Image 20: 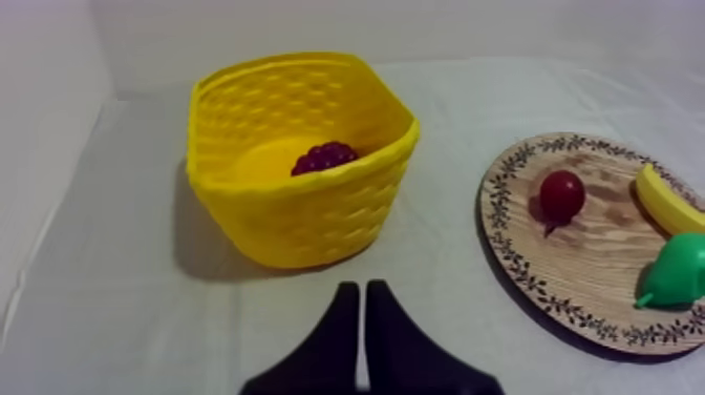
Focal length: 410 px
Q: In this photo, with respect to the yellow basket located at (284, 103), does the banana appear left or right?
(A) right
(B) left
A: (A) right
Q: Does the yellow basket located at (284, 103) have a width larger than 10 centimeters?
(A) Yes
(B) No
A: (A) Yes
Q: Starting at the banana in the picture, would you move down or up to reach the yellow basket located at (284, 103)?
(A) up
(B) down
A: (A) up
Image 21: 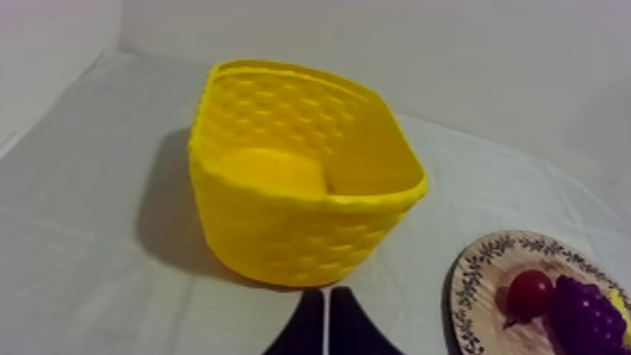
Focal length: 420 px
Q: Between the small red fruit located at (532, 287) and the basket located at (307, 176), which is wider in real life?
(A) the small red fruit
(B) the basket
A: (B) the basket
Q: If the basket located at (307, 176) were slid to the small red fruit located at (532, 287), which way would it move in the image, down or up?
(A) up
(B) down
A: (B) down
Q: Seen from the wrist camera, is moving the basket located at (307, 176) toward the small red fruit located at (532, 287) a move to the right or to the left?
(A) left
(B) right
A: (B) right
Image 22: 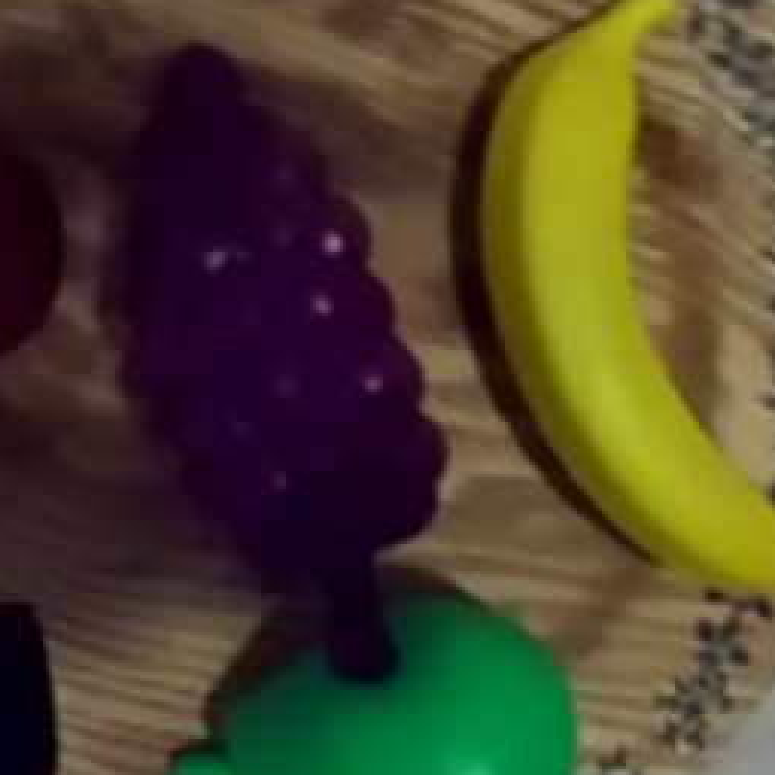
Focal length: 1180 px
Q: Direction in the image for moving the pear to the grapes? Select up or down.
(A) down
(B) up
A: (B) up
